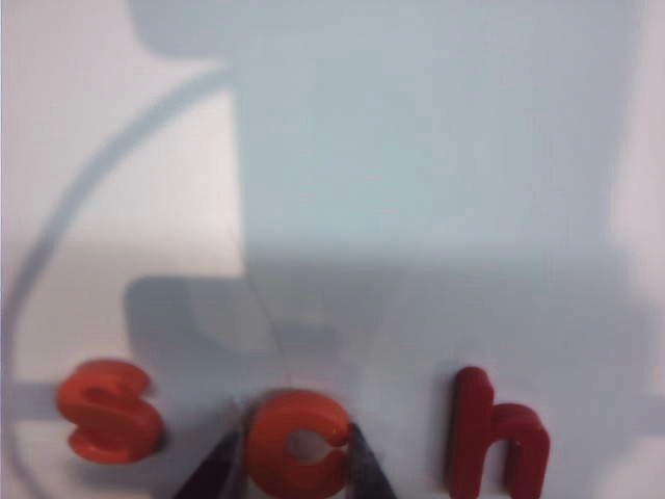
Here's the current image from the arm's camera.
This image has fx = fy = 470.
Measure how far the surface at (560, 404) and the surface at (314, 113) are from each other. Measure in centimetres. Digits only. 8.3
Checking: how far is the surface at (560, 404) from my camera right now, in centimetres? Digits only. 10.6
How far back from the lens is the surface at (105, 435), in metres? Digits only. 0.105
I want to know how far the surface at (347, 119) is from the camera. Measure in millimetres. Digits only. 87
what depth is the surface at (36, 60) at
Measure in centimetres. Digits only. 8.5
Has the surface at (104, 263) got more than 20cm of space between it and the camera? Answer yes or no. no
